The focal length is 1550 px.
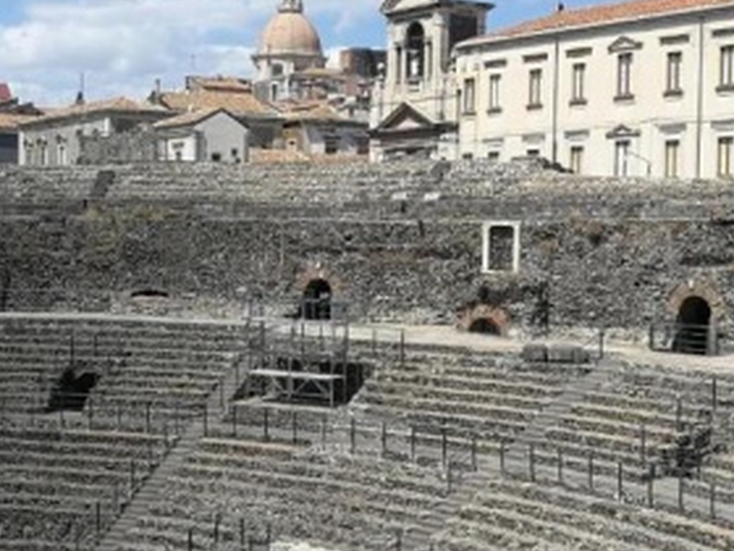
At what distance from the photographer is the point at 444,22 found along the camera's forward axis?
48181 mm

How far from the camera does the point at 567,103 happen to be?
39431 millimetres

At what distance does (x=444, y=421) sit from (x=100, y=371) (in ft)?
25.9

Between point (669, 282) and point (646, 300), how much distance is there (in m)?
0.63

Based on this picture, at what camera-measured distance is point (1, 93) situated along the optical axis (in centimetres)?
7669

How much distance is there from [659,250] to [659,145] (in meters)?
7.48

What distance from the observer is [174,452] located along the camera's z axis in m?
26.5

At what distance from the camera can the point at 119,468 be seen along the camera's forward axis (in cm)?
2628

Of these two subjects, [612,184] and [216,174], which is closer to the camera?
[612,184]

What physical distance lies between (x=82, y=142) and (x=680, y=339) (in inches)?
1252

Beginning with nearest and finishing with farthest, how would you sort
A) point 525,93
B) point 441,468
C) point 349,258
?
point 441,468 → point 349,258 → point 525,93

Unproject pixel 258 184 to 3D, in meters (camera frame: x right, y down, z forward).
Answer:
(-2.63, -2.19, 37.32)

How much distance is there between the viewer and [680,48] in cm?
3678

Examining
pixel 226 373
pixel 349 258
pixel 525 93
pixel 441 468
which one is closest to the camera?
pixel 441 468

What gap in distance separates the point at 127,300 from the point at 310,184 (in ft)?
16.9

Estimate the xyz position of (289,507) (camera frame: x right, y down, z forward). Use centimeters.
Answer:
(-119, 356, 2366)

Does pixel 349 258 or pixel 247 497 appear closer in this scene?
pixel 247 497

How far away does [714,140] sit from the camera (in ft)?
119

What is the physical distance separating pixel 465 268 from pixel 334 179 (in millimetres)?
5149

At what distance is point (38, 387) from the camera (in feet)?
96.6

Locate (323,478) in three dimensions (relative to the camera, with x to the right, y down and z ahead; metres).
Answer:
(-0.68, 3.20, 24.29)

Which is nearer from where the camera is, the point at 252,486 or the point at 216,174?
the point at 252,486

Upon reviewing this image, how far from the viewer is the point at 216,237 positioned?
3562 centimetres
